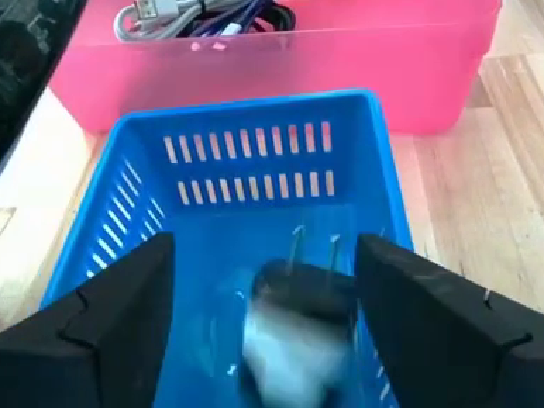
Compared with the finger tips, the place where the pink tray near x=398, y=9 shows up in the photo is higher.
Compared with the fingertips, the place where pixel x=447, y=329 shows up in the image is lower.
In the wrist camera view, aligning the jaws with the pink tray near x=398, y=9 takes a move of 114 mm right and 55 mm up.
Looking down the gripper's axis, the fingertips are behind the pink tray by 254 mm.
